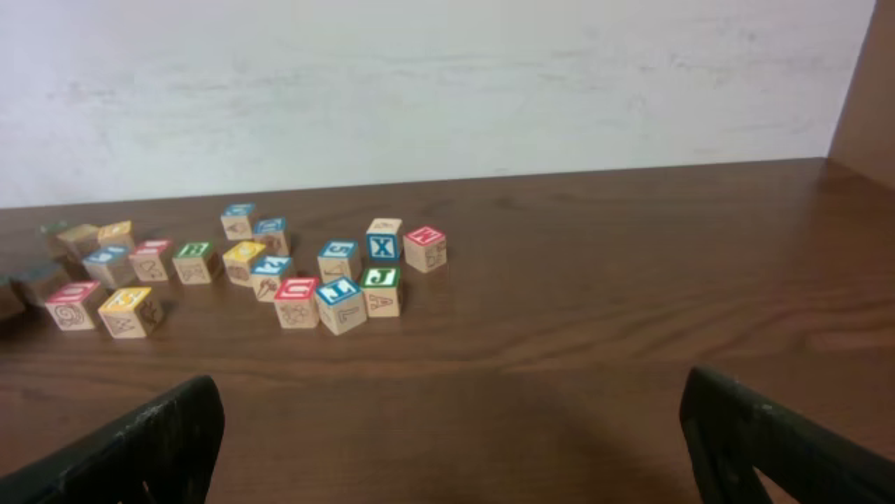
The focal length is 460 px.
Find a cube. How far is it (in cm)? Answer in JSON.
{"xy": [132, 314], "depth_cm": 35.9}
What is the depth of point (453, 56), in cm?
53.9
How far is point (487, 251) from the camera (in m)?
0.459
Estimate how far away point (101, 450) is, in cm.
6.6
